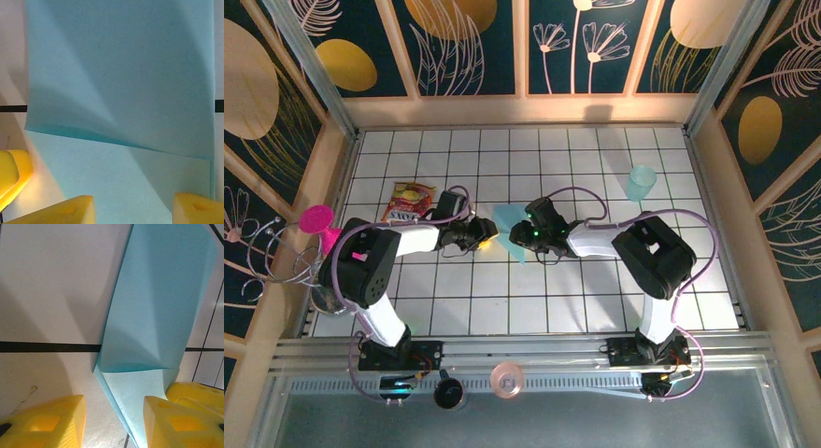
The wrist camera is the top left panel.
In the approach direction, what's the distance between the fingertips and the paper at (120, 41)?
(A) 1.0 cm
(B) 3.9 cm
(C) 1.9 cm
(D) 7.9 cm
B

